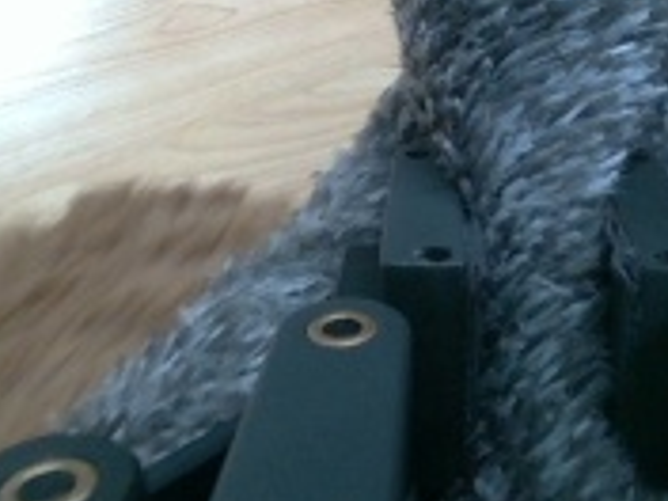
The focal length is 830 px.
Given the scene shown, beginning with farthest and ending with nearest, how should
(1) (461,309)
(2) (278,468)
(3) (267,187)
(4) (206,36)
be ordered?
(4) (206,36) > (3) (267,187) > (1) (461,309) > (2) (278,468)

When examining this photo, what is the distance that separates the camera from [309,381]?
71mm

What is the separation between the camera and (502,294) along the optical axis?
3.60 inches

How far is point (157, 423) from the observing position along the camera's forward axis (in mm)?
102

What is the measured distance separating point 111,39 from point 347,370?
0.836 feet

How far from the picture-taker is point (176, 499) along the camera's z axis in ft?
0.248

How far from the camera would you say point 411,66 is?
0.105 meters

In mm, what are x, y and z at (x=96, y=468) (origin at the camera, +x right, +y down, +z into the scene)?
(-18, 16, 67)

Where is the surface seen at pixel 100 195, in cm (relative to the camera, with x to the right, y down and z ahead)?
(-6.7, -1.6, 25.6)

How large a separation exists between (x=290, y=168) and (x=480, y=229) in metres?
0.185

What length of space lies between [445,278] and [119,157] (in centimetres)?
20.4

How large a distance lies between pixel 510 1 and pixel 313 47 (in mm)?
225

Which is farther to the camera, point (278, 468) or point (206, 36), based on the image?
point (206, 36)

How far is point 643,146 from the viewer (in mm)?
97

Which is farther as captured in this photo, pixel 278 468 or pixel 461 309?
pixel 461 309

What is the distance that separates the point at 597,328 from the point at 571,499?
18mm

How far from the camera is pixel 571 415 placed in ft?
0.286

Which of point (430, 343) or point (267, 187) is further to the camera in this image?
point (267, 187)

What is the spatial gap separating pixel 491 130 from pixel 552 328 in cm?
2.4

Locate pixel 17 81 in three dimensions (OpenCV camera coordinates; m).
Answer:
(-0.100, -0.055, 0.283)

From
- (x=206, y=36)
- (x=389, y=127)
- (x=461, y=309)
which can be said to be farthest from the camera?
(x=206, y=36)

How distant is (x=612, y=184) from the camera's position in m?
0.092

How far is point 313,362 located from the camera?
0.242 feet
